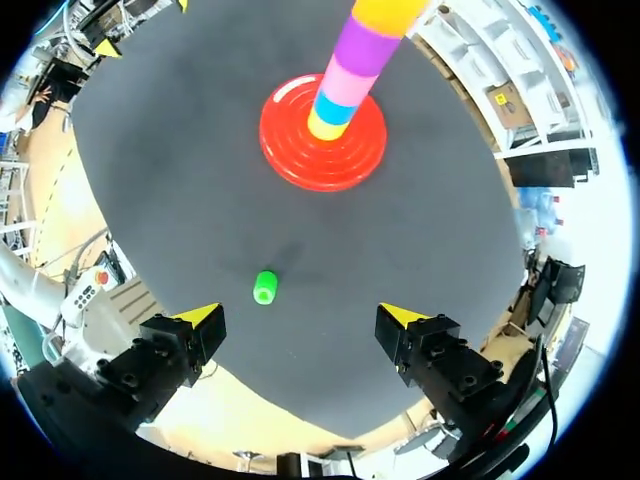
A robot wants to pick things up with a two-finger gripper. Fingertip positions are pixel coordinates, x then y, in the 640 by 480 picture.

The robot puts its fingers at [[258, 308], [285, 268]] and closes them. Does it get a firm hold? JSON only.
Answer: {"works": true}

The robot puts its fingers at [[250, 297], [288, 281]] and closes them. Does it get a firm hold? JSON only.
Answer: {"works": true}

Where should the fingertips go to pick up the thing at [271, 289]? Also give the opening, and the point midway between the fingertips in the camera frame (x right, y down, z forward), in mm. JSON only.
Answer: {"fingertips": [[248, 278], [284, 290]], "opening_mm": 47, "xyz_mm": [-52, 63, 256]}

